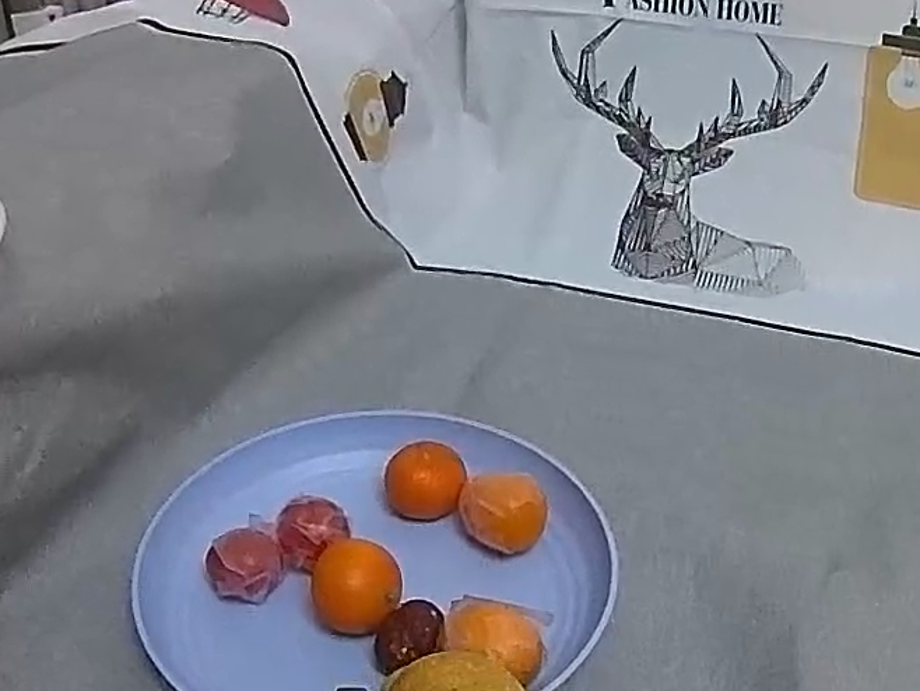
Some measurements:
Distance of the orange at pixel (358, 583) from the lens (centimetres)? That's 40.7 cm.
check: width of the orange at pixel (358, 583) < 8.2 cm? Yes
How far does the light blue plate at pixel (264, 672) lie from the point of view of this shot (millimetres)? About 405 mm.
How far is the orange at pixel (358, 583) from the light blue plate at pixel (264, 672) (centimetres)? The distance is about 5.2 cm.
